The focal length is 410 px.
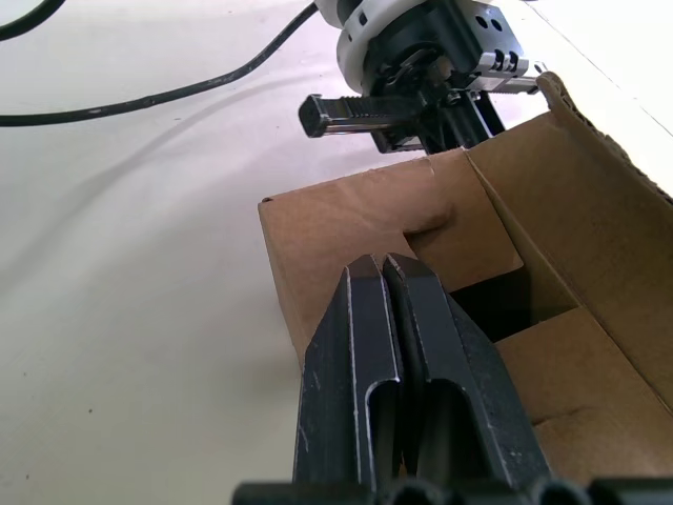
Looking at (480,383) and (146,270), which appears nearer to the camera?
(480,383)

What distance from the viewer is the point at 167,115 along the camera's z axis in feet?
0.646

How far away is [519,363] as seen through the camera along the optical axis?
0.092 m

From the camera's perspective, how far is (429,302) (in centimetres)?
7.3

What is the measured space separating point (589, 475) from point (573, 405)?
0.044 feet

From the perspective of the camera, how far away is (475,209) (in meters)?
0.120

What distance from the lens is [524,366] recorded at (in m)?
0.092

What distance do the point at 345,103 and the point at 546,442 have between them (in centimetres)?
11.6

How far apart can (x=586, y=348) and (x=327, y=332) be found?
0.062 metres

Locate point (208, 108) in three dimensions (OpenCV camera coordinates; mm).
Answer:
(-63, -70, 202)

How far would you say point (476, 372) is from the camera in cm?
6.2

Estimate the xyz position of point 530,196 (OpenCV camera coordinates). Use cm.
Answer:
(5.3, -1.5, 11.0)

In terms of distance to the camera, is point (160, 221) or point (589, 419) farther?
point (160, 221)

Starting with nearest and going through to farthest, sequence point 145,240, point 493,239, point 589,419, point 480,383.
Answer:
point 480,383 < point 589,419 < point 493,239 < point 145,240

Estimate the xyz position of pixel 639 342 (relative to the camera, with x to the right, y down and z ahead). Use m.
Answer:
(0.066, 0.020, 0.088)

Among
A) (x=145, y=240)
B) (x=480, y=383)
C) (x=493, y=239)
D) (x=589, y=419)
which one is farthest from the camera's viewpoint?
(x=145, y=240)

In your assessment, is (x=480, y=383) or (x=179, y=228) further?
(x=179, y=228)

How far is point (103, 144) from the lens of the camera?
184 mm

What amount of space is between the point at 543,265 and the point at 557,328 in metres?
0.019

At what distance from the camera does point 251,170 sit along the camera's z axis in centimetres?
18.9

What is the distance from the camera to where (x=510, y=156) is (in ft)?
0.381

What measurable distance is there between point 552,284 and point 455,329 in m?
0.050

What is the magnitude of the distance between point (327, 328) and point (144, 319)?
0.107m
